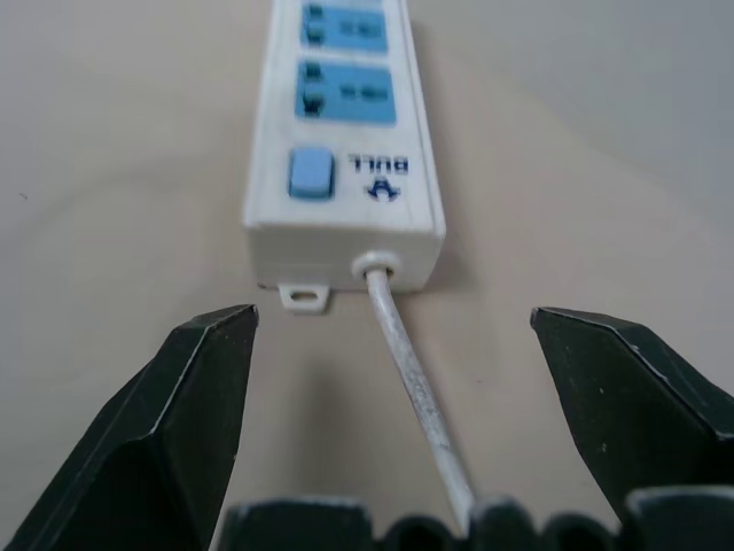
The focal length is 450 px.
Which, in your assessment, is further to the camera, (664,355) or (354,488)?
(354,488)

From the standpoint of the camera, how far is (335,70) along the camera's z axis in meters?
0.165

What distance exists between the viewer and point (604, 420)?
76mm

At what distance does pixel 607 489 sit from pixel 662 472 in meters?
0.015

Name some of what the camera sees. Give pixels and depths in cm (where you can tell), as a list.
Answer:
- cord [408, 369]
- strip [344, 137]: 14.5 cm

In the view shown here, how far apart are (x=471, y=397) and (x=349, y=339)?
42 millimetres

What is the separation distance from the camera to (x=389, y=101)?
160 millimetres

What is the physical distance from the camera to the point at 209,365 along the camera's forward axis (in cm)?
7.2

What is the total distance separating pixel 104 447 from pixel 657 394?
76 mm

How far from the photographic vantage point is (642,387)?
6.7cm

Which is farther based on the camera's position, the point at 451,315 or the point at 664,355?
the point at 451,315

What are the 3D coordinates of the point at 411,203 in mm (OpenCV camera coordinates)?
(15, -21, 134)

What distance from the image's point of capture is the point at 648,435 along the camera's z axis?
6.6 cm

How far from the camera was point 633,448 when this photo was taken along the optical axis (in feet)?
0.227

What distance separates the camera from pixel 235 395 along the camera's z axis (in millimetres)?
87

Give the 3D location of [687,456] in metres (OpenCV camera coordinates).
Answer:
(0.044, 0.025, 0.060)

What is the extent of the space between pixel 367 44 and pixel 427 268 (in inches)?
3.84
